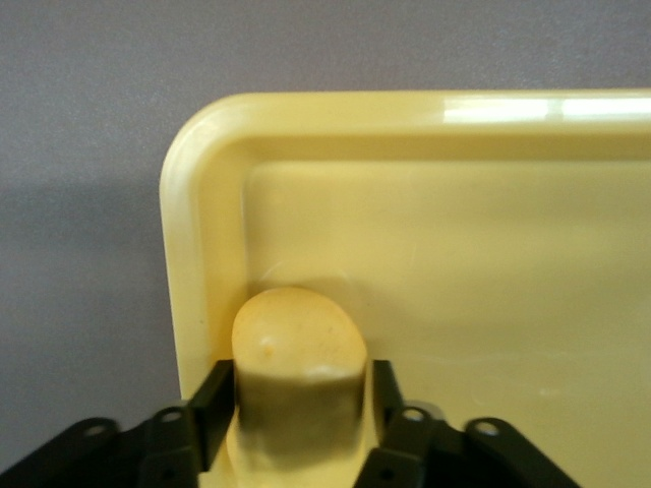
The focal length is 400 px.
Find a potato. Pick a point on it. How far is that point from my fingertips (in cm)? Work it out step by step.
Where the fingertips would meet: at (303, 397), depth ≈ 16.4 cm
Potato: at (301, 341), depth ≈ 15.2 cm
Ahead = object depth - fingertip depth = 15.2 - 16.4 = -1.2 cm
Right of the fingertips ≈ 0.0 cm
Down from the fingertips ≈ -2.6 cm
Straight-line distance = sqrt(ahead^2 + right^2 + down^2) = sqrt((-1.2)^2 + 0.0^2 + (-2.6)^2) = 2.9 cm
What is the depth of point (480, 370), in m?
0.195
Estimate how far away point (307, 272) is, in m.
0.189
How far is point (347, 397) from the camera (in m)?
0.152
